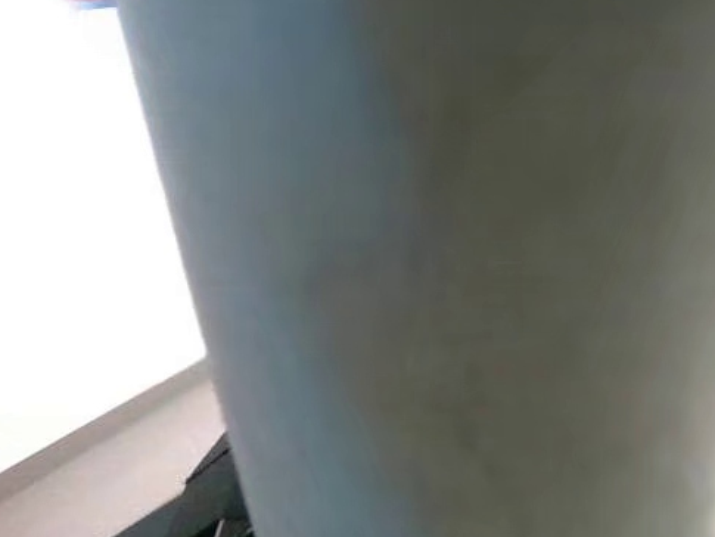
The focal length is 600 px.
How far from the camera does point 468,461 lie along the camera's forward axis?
49mm

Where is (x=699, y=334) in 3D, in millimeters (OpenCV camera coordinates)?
(27, 5, 45)

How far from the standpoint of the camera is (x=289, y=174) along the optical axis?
4.4 centimetres

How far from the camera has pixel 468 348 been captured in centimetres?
4.5

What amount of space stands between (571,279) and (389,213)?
1.4 centimetres

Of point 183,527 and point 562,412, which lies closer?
point 562,412

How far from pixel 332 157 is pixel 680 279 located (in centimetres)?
2.8

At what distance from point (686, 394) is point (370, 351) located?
0.03 meters

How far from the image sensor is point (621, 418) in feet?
0.15

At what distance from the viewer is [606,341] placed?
0.146 ft

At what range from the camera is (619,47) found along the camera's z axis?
0.124 ft

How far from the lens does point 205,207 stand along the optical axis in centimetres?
5.0

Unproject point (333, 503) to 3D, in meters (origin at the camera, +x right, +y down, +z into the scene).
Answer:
(-0.002, 0.022, 0.055)

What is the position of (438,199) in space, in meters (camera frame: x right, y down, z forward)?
(0.006, -0.005, 0.042)

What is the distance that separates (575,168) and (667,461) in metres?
0.03

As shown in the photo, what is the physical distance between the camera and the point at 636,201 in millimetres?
41

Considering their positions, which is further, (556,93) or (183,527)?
(183,527)

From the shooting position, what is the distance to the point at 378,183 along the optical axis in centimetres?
4.2

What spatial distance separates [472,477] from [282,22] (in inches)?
1.51

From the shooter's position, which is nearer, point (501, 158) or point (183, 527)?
point (501, 158)

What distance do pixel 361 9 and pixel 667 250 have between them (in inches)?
1.08
